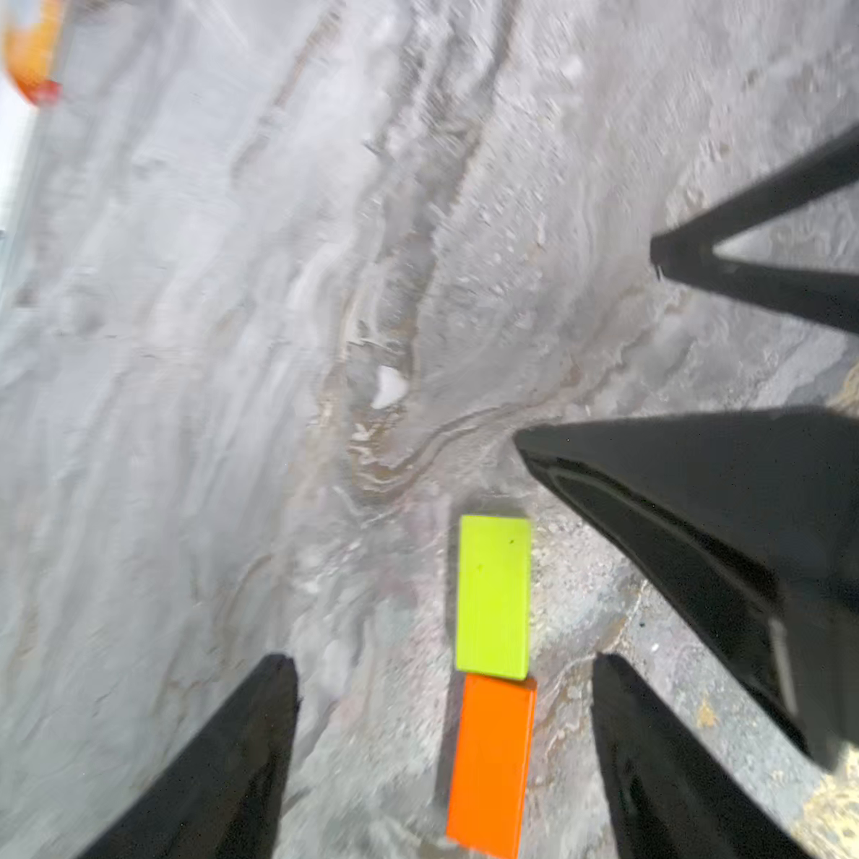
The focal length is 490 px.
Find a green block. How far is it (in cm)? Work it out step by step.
Pixel: (493, 597)
Edge pixels: (457, 595), (530, 598)
Apparent size = √((530 - 457)² + (598 - 595)²) = 73 px
Real size ≈ 3.0 cm
Distance from the camera = focal length × real size / apparent size = 490 × 3.0 / 73 = 20.1 cm
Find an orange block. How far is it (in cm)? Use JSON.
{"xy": [490, 767], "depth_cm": 19.3}
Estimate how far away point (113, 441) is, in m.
0.288
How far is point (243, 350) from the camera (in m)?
0.270
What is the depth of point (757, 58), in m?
0.214
